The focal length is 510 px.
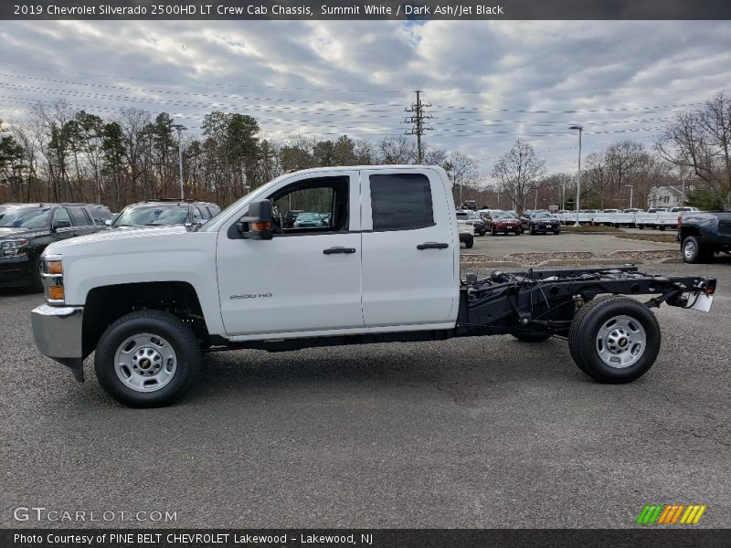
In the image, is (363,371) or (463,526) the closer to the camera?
(463,526)

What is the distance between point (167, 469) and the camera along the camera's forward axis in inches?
137

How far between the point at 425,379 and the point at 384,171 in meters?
2.17

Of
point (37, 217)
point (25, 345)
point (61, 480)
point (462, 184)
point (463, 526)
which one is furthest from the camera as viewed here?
point (462, 184)

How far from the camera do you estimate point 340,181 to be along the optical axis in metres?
5.00

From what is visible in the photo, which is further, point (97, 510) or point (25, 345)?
point (25, 345)

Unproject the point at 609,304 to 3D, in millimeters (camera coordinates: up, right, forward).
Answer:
(-297, 2363, 4992)

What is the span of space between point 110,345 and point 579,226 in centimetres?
4824

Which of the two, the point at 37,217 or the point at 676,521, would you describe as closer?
the point at 676,521

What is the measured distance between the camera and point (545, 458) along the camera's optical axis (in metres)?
3.60

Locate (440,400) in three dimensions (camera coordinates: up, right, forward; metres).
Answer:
(-1.16, 0.69, 4.71)

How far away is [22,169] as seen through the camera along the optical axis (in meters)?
57.9

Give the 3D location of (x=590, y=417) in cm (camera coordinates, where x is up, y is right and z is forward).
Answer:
(-120, 187, 428)

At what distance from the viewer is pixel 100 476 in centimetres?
340

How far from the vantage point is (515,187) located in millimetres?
71438

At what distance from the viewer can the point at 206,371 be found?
18.9ft

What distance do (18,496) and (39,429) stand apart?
112 centimetres

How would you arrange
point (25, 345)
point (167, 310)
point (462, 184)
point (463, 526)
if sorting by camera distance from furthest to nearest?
1. point (462, 184)
2. point (25, 345)
3. point (167, 310)
4. point (463, 526)

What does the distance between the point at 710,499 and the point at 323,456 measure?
2.43 metres

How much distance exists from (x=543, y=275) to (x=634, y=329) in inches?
46.2

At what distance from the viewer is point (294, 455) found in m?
3.67

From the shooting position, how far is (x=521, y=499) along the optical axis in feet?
10.1

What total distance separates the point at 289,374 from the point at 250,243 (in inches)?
66.0
